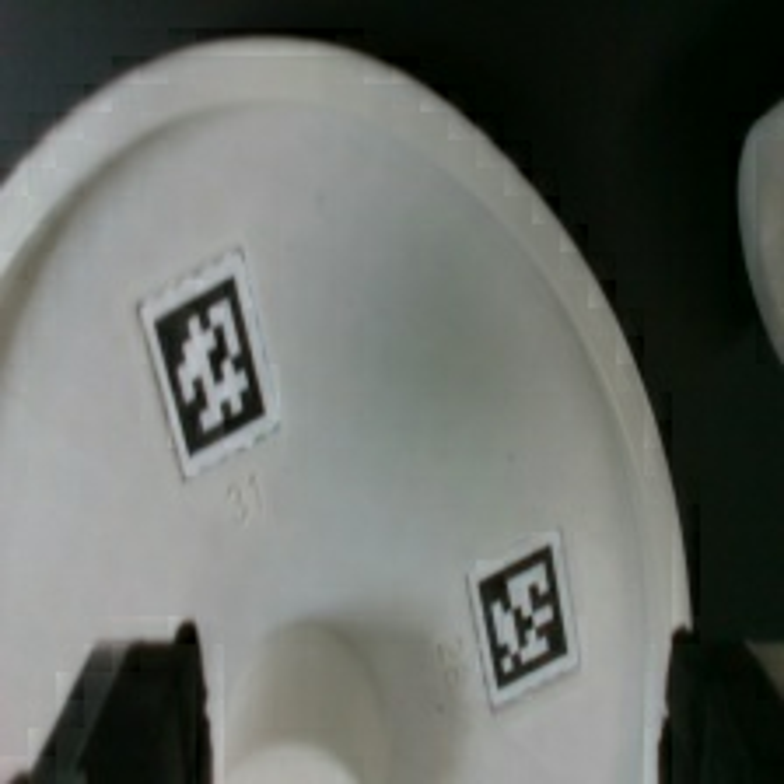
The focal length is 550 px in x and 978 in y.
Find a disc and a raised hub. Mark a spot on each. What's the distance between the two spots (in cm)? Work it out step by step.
Disc: pixel (351, 316), depth ≈ 12.9 cm
Raised hub: pixel (334, 684), depth ≈ 13.9 cm
Offset across the image ≈ 5.1 cm
Depth offset = 13.9 − 12.9 = 1.0 cm
Distance = √(offset across the image² + depth offset²) = √(5.1² + 1.0²) = 5.2 cm
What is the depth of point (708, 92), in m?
0.130
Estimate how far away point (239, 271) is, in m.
0.126
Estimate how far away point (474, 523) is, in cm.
14.1
